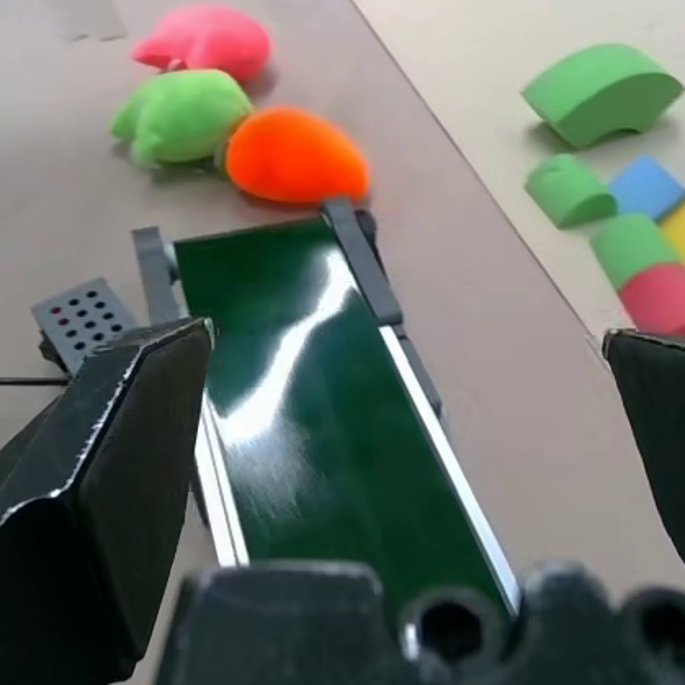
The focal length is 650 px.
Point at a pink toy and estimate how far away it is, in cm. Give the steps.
Pixel: (203, 40)
Edge pixels: (152, 31), (270, 49)
Apparent size = √((270 - 152)² + (49 - 31)²) = 119 px
Physical size ≈ 9.5 cm
Distance from the camera = focal length × physical size / apparent size = 650 × 9.5 / 119 = 51.9 cm
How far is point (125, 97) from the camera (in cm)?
52.8
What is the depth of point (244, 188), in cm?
43.2
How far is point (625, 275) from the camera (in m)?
0.413
